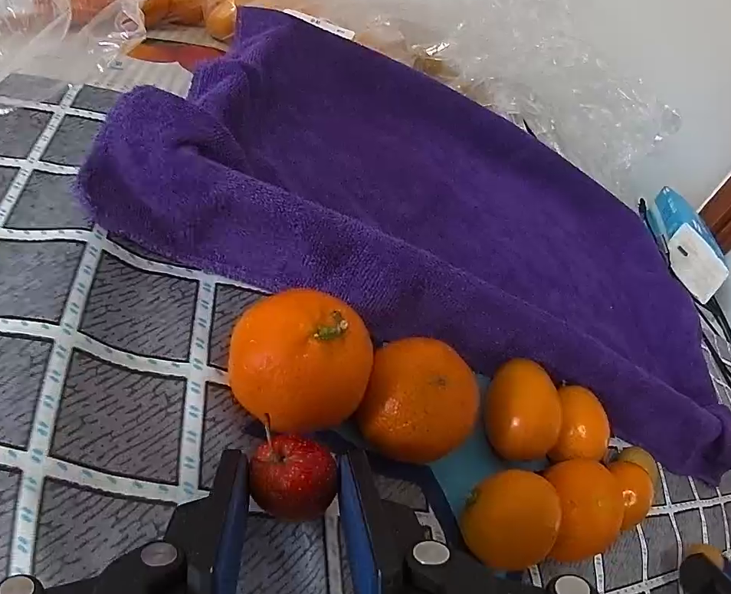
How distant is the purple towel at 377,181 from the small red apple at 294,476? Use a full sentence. A straight line from the small red apple at 294,476 to the purple towel at 377,181 would be 16.9 cm long.
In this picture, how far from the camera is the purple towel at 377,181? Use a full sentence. The distance between the lens and the purple towel at 377,181 is 24.2 cm.
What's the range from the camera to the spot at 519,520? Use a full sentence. The depth of the spot at 519,520 is 12.8 cm.
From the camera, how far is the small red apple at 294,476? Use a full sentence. From the viewpoint of this photo, the small red apple at 294,476 is 11.2 cm away.
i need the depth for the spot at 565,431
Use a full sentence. The spot at 565,431 lies at roughly 17.3 cm from the camera.
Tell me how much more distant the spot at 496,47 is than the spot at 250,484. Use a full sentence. Compared with the spot at 250,484, the spot at 496,47 is farther from the lens by 25.7 cm.
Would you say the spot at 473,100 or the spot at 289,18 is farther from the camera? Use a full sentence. Of the spot at 473,100 and the spot at 289,18, the more remote from the camera is the spot at 473,100.
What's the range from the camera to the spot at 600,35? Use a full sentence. The z-distance from the camera to the spot at 600,35 is 40.8 cm.
